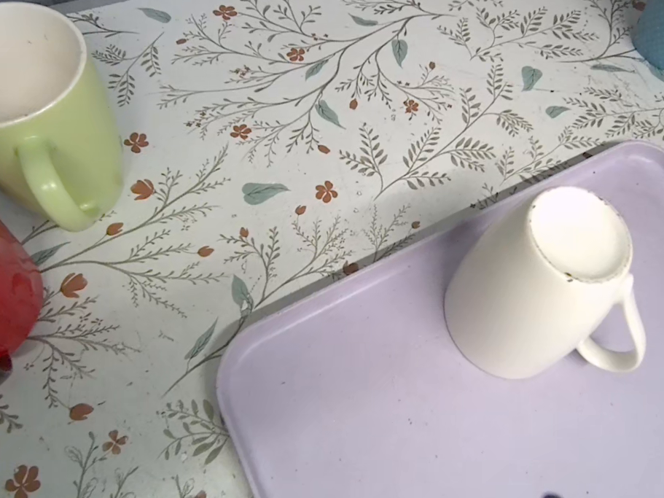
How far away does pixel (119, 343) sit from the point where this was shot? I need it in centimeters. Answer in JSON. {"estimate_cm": 30.5}
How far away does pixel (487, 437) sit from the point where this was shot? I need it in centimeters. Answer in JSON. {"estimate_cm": 28.4}
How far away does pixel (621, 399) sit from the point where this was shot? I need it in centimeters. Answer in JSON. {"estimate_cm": 29.6}
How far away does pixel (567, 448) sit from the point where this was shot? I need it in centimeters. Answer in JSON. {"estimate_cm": 28.3}
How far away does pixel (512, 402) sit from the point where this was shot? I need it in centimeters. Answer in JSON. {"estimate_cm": 29.4}
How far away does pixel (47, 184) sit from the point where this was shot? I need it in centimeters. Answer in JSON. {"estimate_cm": 24.6}
